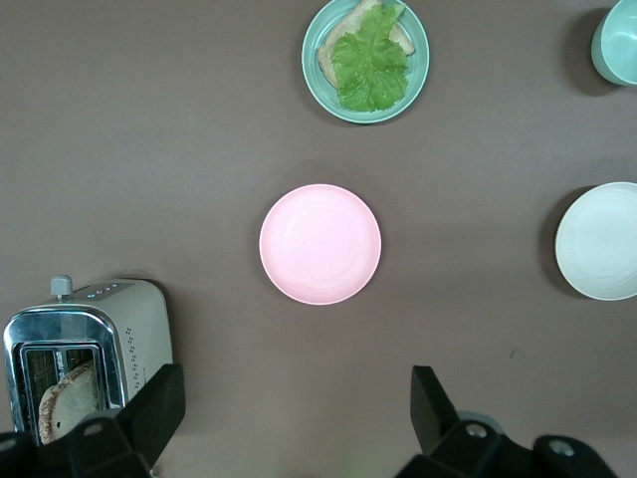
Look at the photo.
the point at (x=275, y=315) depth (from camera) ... 67.0 cm.
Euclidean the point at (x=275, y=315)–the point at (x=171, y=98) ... 39.8 cm.
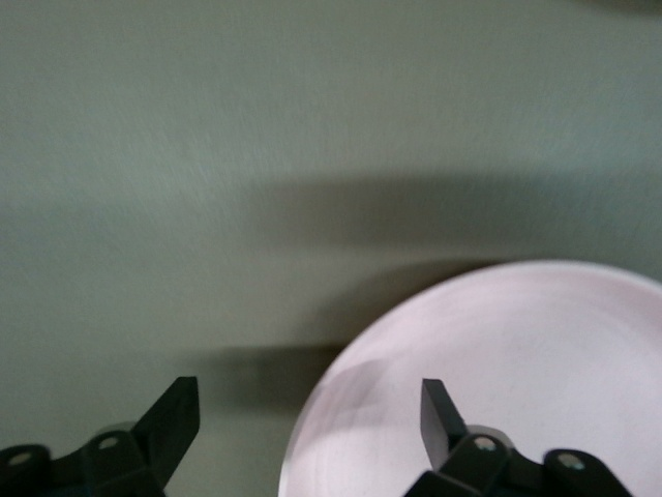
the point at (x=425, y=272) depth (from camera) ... 17.5 cm.
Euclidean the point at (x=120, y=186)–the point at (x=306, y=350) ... 10.6 cm.
